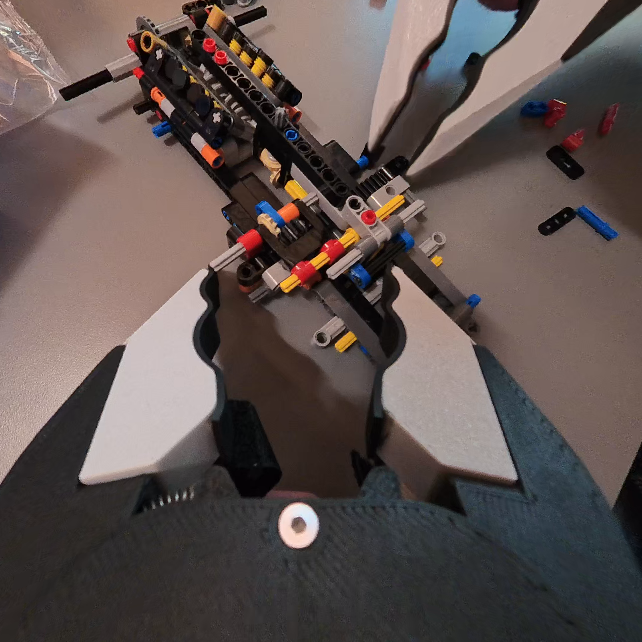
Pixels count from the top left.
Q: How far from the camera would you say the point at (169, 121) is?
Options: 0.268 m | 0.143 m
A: 0.143 m
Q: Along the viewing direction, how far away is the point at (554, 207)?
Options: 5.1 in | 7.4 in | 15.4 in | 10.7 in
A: 7.4 in
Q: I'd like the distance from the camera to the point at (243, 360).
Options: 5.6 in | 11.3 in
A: 5.6 in
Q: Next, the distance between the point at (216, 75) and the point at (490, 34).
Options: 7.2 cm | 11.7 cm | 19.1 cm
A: 19.1 cm
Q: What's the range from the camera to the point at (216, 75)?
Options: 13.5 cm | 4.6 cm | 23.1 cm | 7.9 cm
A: 13.5 cm
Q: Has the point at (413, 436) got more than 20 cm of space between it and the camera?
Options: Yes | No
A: No
